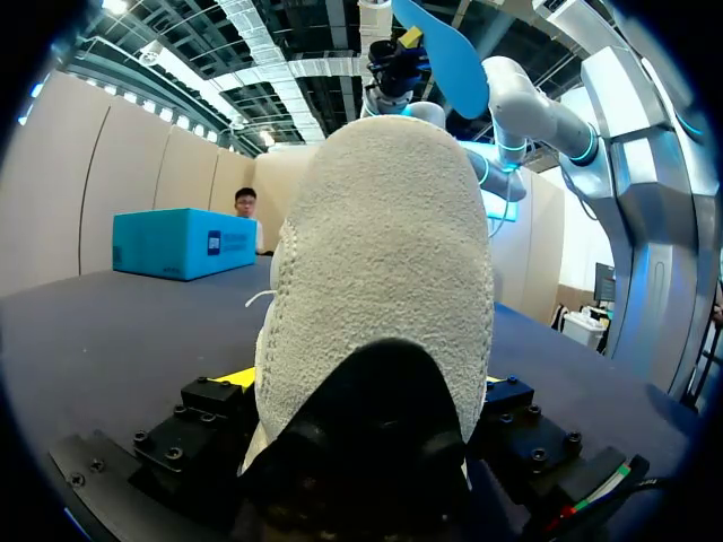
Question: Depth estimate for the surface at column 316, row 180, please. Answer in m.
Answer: Roughly 0.076 m

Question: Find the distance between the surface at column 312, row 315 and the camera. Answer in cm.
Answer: Roughly 6.6 cm

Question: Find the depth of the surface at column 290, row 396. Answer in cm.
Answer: Roughly 6.3 cm

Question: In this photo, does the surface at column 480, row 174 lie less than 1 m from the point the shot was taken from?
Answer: Yes

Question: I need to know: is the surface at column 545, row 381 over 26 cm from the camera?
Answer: No

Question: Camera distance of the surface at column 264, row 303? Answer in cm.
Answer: Roughly 32.1 cm

